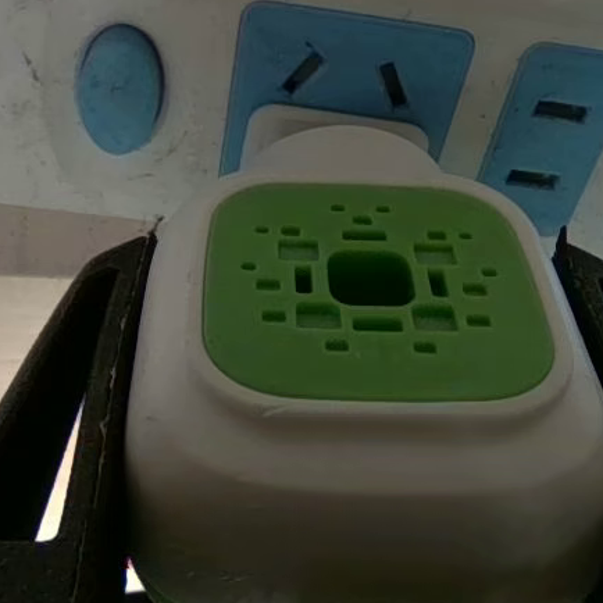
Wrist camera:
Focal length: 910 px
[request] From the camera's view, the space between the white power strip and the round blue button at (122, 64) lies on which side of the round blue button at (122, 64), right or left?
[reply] right
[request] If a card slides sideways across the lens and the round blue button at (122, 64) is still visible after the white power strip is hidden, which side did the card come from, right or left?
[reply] right
